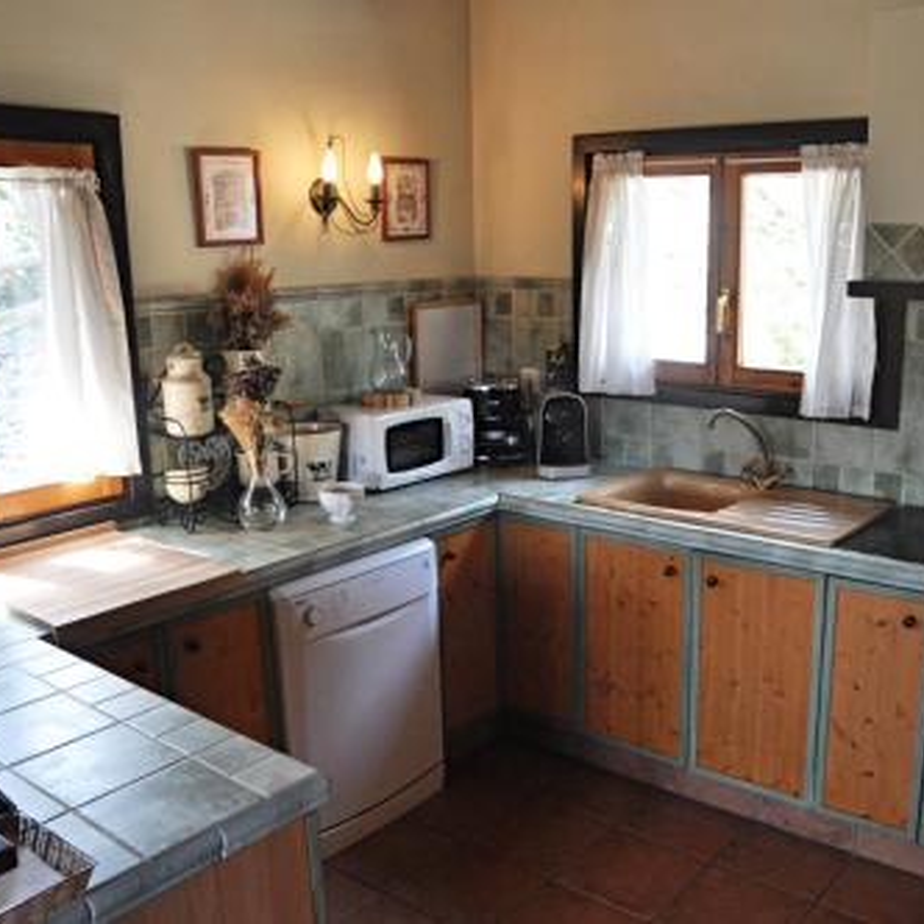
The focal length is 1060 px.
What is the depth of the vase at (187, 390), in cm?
295.9
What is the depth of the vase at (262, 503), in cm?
298.2
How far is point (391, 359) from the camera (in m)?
3.740
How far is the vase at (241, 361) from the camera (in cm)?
310.1
